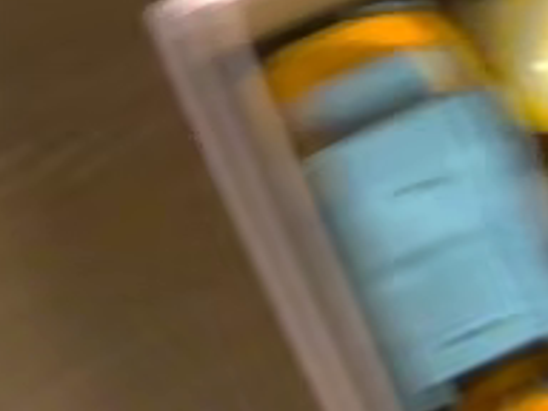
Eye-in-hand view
From where the camera is, is the spot at pixel [463, 55] the more distant one compared to the spot at pixel [78, 186]? (yes/no)
=> No.
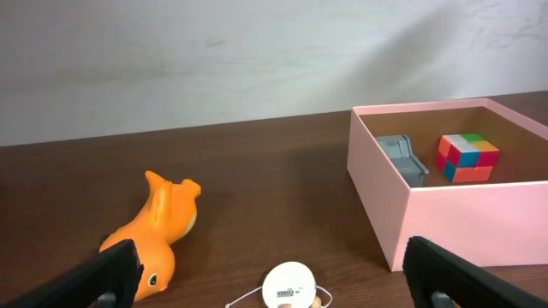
From where the camera is, is the spot at pixel [515, 235] the more distant one compared to the spot at pixel [75, 235]? (yes/no)
=> No.
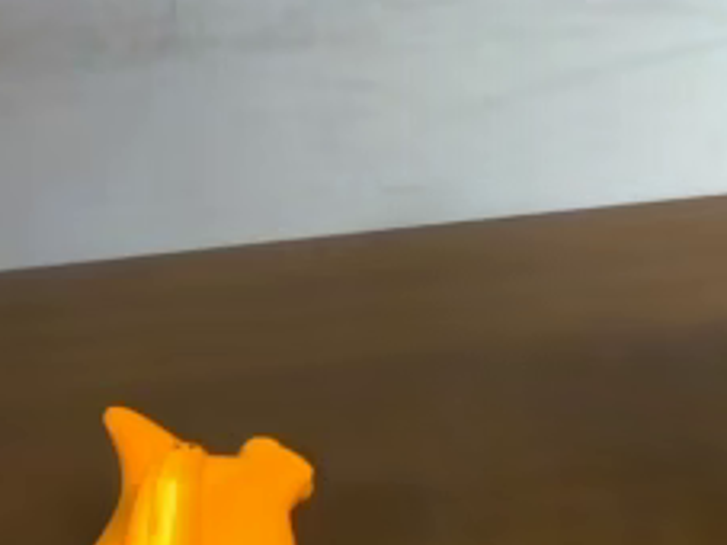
From where the camera is, is the spot at pixel [465, 367] the more distant one compared to the spot at pixel [408, 533]? (yes/no)
=> Yes.
